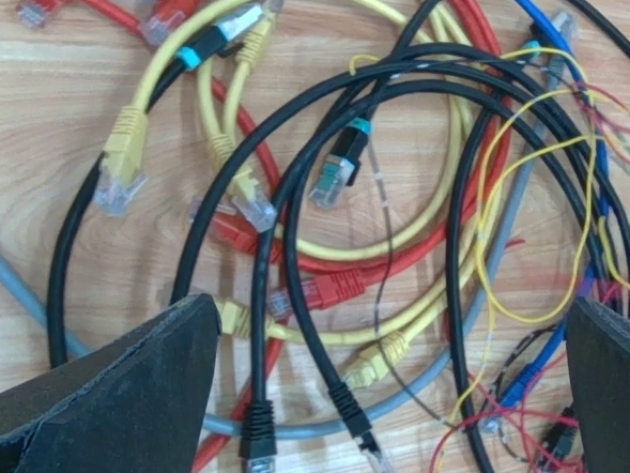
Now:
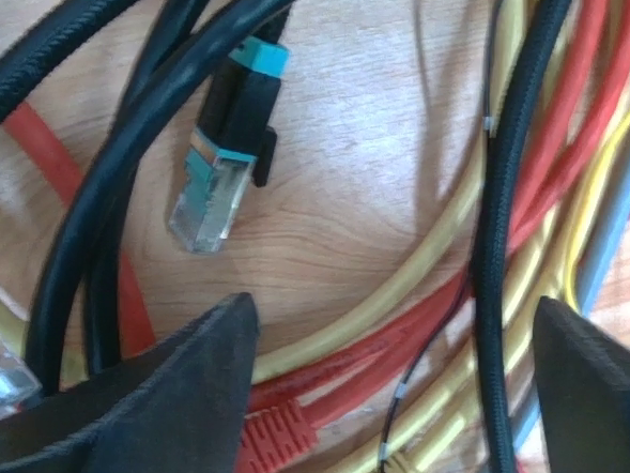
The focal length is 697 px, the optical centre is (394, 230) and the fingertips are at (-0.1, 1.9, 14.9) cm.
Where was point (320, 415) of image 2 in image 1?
[369, 285]
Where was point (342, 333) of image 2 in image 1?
[380, 251]
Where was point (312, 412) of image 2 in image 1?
[367, 280]
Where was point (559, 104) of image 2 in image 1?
[474, 180]
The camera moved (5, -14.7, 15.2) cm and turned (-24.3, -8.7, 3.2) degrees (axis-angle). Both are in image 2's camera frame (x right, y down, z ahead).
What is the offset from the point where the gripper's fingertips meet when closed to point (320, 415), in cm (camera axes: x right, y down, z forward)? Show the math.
Match in image 1: (369, 285)
Lens distortion: small
Without the rotation = (369, 285) rotated by (24.3, 8.7, -3.2) degrees = (473, -24)
Shift in y = -24 - 415 = -439 px
Pixels from centre = -24 - 230 = -254 px
Depth = (focal length * move down - pixels from centre * move ahead) / shift = (697 * (-14.7) - (-254) * 15.2) / (-439) = (-10245.9 - (-3860.8)) / (-439) = -6385.1 / (-439) = 14.5 cm
Right of the camera = (x - centre x) * depth / focal length = (320 - 394) * 14.5 / 697 = -1.5 cm
Down from the camera = (y - centre y) * depth / focal length = (415 - 230) * 14.5 / 697 = 3.8 cm
Offset = (right, down, depth) - fingertips = (-1.5, 3.8, 14.5) - (-0.1, 1.9, 14.9) = (-1.4, 1.9, -0.4) cm
Between the fingers? yes
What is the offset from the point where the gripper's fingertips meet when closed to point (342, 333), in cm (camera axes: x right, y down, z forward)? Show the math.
Match in image 1: (380, 251)
Lens distortion: small
Without the rotation = (380, 251) rotated by (24.3, 8.7, -3.2) degrees = (484, -64)
Shift in y = -64 - 333 = -397 px
Pixels from centre = -64 - 230 = -294 px
Depth = (focal length * move down - pixels from centre * move ahead) / shift = (697 * (-14.7) - (-294) * 15.2) / (-397) = (-10245.9 - (-4468.8)) / (-397) = -5777.1 / (-397) = 14.6 cm
Right of the camera = (x - centre x) * depth / focal length = (342 - 394) * 14.6 / 697 = -1.1 cm
Down from the camera = (y - centre y) * depth / focal length = (333 - 230) * 14.6 / 697 = 2.2 cm
Offset = (right, down, depth) - fingertips = (-1.1, 2.2, 14.6) - (-0.1, 1.9, 14.9) = (-1.0, 0.3, -0.3) cm
Between the fingers? yes
